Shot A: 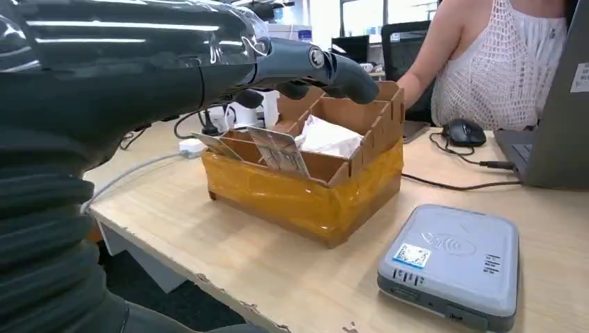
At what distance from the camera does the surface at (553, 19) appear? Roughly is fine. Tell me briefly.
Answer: Somewhere near 23 inches.
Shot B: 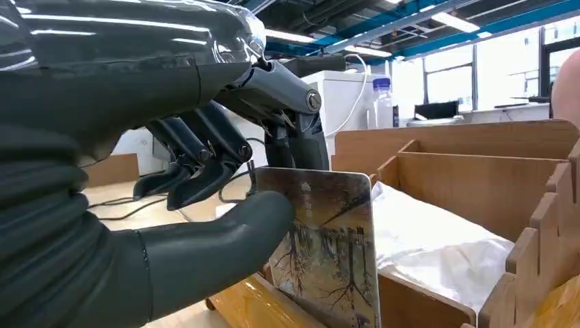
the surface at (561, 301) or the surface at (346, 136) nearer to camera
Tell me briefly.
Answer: The closer one is the surface at (561, 301).
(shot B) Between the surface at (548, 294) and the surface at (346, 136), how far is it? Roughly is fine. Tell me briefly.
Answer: Estimated: 8 inches.
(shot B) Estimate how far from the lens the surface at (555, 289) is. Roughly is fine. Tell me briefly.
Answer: About 5 inches from the camera.
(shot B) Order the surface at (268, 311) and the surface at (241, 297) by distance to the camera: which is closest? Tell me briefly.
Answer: The surface at (268, 311) is in front.
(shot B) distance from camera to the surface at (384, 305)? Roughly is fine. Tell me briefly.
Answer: Roughly 5 inches from the viewpoint.
